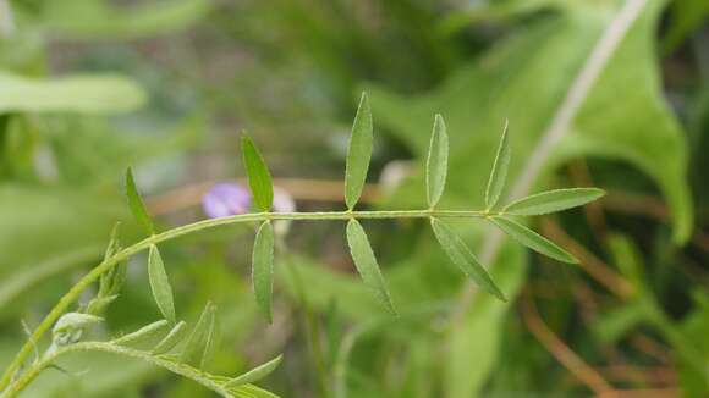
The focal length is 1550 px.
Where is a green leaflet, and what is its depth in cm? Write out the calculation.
Location: (358, 153)
Edges: (351, 209), (366, 93)
Apparent size = √((366 − 351)² + (209 − 93)²) = 117 px
Actual size ≈ 1.7 cm
Depth = focal length × actual size / apparent size = 1550 × 1.7 / 117 = 22.5 cm
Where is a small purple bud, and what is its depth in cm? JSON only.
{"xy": [226, 200], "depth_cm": 31.3}
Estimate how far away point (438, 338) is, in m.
0.41
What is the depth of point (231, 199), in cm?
31.3
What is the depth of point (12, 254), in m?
0.40
